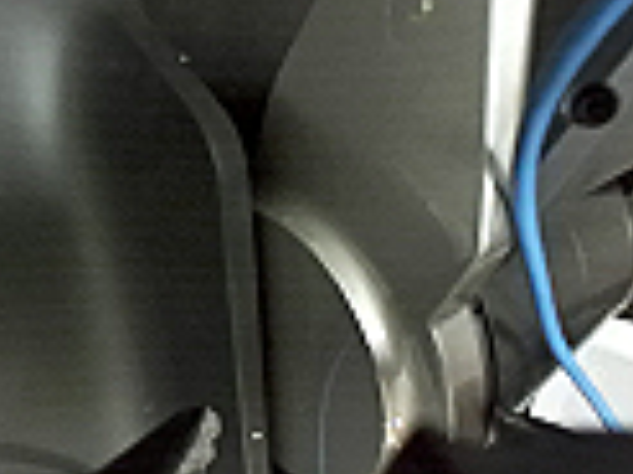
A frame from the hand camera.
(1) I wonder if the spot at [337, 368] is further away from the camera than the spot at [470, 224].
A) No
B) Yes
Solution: B) Yes
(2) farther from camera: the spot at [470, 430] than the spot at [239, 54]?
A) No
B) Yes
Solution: A) No
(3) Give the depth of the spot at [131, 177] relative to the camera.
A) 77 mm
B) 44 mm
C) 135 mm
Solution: C) 135 mm
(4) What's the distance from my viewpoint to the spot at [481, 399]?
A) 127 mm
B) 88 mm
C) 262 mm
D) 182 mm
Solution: A) 127 mm
